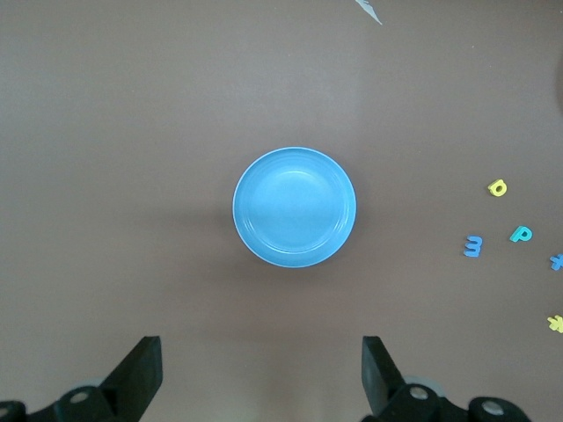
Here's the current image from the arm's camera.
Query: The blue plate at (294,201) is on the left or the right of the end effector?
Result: Right
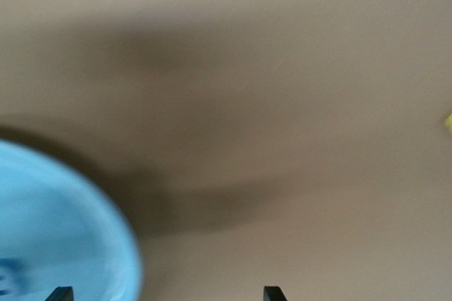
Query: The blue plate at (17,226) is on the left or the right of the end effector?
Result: Left
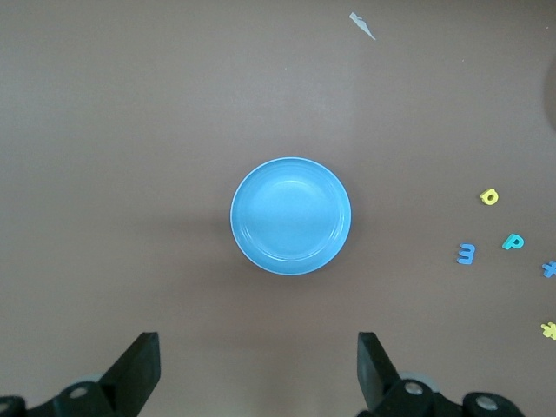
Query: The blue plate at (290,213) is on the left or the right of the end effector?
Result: Right
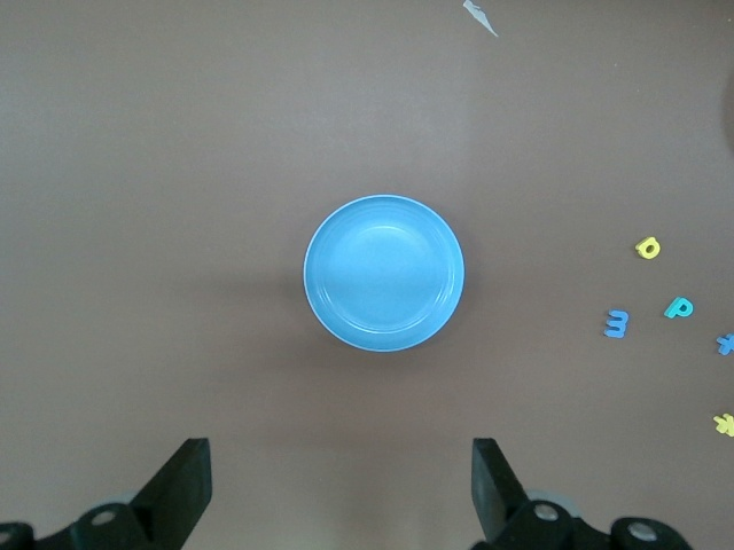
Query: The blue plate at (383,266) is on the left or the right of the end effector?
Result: Right
